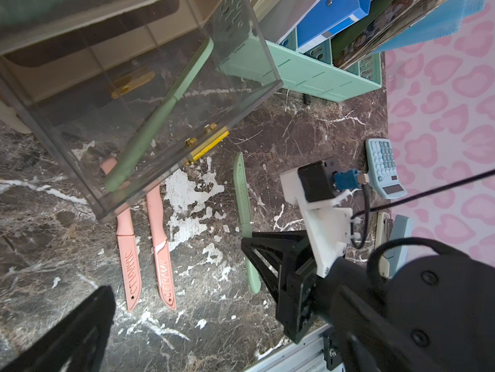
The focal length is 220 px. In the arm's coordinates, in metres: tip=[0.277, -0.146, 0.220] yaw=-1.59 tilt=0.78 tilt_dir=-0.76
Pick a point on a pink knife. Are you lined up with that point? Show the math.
Pink knife: at (126, 239)
Spot straight below the gripper: (127, 230)
Gap right in the picture ≈ 0.000 m
Gap up in the picture ≈ -0.010 m
Picture right, in the arm's axes = (cos(yaw), sin(yaw)) = (cos(-1.59), sin(-1.59)) = (-0.019, -1.000)
Picture up, in the arm's axes = (-sin(yaw), cos(yaw)) = (1.000, -0.019)
Move = gap right · picture right + gap up · picture up = 0.000 · (-0.019, -1.000) + (-0.010) · (1.000, -0.019) = (-0.010, 0.000) m
Target = tip + move = (0.277, -0.146) + (-0.010, 0.000) = (0.267, -0.146) m
Length of the move = √((-0.010)² + 0.000²) = 0.010 m
Lined up (within 0.02 m)? 0.010 < 0.02, so yes
